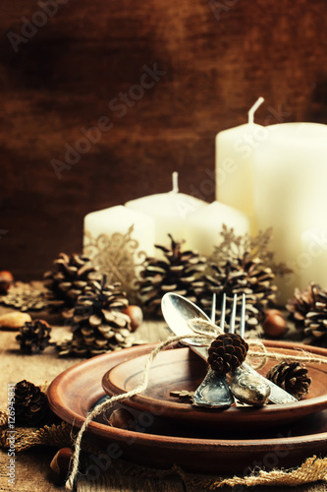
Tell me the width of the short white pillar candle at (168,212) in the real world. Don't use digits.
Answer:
Three inches
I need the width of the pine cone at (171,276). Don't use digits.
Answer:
Two inches
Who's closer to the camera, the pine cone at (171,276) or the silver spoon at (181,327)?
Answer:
The silver spoon
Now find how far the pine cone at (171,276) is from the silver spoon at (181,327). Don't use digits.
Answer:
Ten inches
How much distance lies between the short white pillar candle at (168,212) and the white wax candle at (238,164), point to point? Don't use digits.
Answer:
Three inches
